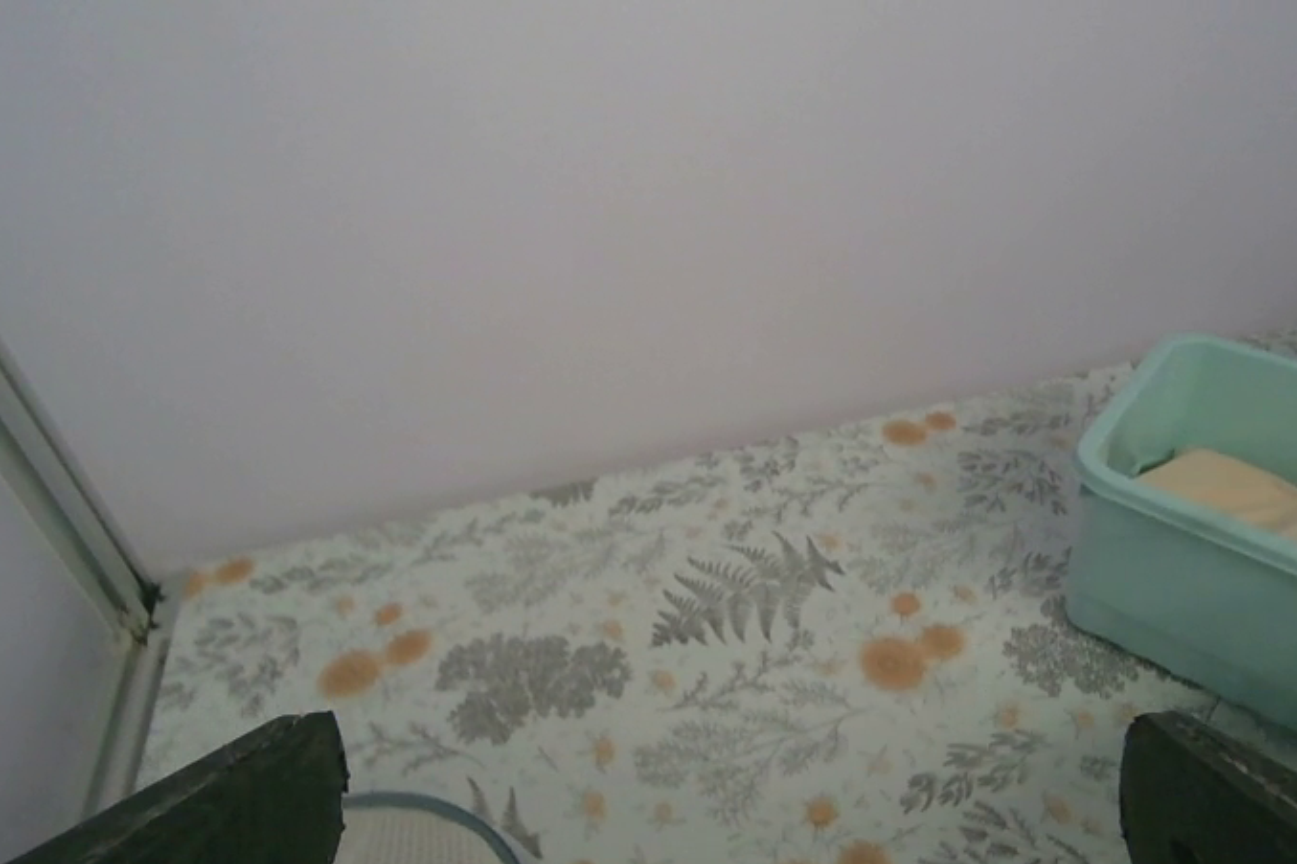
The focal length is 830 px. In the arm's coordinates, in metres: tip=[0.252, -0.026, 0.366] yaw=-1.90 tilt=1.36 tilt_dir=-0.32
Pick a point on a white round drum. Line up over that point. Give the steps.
White round drum: at (418, 863)
Spot straight below the gripper: below the picture
Gap right in the picture ~ -0.122 m
Gap up in the picture ~ 0.100 m
Picture right, in the arm's axes = (cos(yaw), sin(yaw)) = (cos(-1.90), sin(-1.90)) = (-0.323, -0.946)
Picture up, in the arm's axes = (-sin(yaw), cos(yaw)) = (0.946, -0.323)
Move = gap right * picture right + gap up * picture up = -0.122 * (-0.323, -0.946) + 0.100 * (0.946, -0.323) = (0.134, 0.083) m
Goal = tip + move = (0.252, -0.026) + (0.134, 0.083) = (0.386, 0.057) m
Length of the move = sqrt(0.134**2 + 0.083**2) = 0.158 m
Lined up before the move (within 0.02 m)? 0.158 >= 0.02, so no
